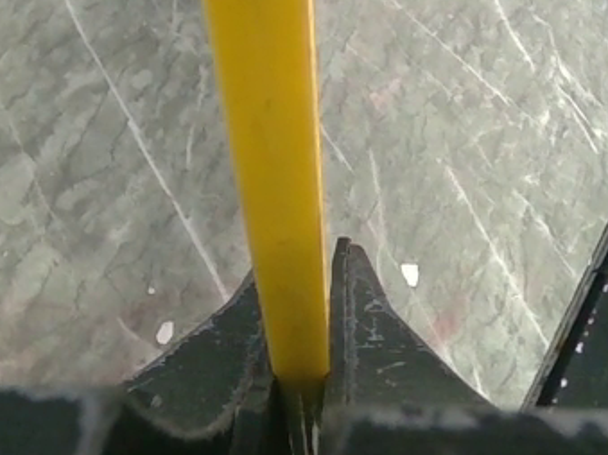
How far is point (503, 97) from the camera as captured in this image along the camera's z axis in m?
0.386

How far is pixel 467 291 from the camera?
33.6 cm

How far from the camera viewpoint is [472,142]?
367 mm

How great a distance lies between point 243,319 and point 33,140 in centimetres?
19.8

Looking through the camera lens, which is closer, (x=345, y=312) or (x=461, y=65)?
(x=345, y=312)

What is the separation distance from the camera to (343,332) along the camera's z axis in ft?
0.318

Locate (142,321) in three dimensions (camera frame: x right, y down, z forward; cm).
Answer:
(-5.5, 3.2, 27.2)

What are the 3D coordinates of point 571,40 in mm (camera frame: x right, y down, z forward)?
(153, -107, 426)

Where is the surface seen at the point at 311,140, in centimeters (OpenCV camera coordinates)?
(0.1, -0.7, 6.3)

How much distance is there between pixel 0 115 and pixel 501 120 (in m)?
0.230

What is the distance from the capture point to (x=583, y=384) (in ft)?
1.126

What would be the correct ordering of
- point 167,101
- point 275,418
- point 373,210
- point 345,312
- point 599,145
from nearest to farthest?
point 275,418, point 345,312, point 167,101, point 373,210, point 599,145

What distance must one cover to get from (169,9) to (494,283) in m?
0.183

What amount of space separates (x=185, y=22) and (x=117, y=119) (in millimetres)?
55

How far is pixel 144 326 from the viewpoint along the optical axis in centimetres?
27.2

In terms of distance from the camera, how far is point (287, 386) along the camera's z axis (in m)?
0.089

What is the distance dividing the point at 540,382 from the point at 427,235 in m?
0.081

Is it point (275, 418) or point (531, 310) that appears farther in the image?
point (531, 310)

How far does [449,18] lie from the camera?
388 mm

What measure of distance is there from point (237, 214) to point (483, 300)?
11.6 cm

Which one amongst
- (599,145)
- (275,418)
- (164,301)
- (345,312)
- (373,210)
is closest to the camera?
(275,418)

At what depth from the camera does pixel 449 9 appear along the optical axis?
0.390m

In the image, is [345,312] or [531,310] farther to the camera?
[531,310]
